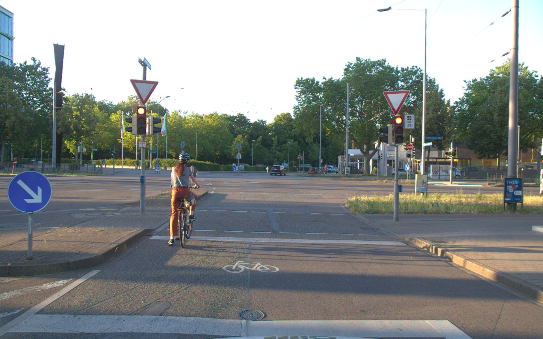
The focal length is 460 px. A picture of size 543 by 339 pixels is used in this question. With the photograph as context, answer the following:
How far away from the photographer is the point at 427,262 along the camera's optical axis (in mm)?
7907

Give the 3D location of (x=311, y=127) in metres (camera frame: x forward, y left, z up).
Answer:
(71.75, -5.60, 5.92)

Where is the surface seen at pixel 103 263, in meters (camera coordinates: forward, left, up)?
(7.13, 2.70, -1.43)

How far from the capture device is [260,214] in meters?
15.2

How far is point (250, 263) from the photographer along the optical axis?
755 cm

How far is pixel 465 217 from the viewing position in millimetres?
15073

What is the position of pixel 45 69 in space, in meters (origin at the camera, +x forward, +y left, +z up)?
(71.22, 35.95, 14.44)

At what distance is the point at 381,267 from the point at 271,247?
2415 mm

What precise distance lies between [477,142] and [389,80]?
15.1 metres

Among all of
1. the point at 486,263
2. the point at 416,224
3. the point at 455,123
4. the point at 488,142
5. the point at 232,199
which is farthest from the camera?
the point at 488,142

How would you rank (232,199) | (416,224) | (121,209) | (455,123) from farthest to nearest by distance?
1. (455,123)
2. (232,199)
3. (121,209)
4. (416,224)

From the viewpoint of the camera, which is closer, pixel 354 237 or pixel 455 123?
pixel 354 237

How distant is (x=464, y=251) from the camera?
8364 mm

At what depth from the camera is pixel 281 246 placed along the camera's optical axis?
9.20m

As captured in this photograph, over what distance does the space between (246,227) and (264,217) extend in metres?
2.14

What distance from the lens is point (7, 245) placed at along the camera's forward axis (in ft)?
26.5

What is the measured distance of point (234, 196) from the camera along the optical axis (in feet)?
73.5

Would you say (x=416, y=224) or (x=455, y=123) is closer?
(x=416, y=224)

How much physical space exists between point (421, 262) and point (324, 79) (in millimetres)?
61978

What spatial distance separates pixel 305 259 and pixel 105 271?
10.7 ft

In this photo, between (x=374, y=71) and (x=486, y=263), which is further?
(x=374, y=71)

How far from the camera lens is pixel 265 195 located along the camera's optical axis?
23.8m

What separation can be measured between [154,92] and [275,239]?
8.39 m
